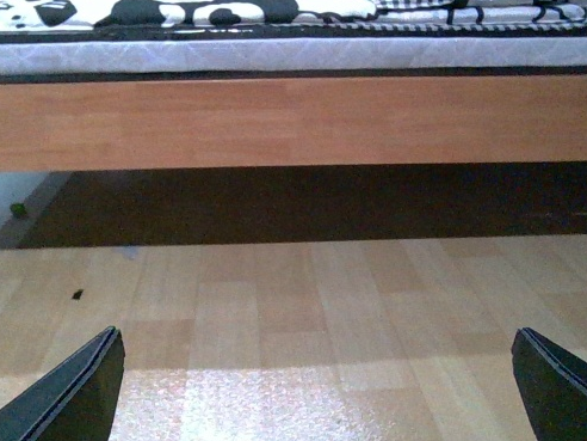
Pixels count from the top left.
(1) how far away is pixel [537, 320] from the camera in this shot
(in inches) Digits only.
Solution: 36.7
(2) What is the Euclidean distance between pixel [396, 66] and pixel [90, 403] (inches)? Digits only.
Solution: 35.6
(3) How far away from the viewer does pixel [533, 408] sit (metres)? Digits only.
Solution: 0.094
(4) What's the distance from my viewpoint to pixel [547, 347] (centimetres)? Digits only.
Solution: 9.2
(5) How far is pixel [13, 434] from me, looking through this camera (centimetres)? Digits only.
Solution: 6.7
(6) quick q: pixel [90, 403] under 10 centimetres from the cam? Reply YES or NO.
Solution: YES
